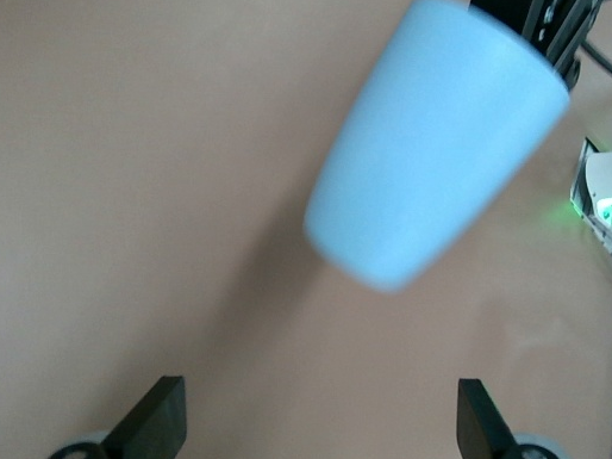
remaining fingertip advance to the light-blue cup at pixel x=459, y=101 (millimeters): 90
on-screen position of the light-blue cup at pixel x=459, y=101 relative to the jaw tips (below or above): above
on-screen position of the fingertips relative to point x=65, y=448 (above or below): above
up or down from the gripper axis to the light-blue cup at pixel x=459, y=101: up
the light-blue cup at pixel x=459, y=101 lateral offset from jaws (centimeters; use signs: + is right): +6.7
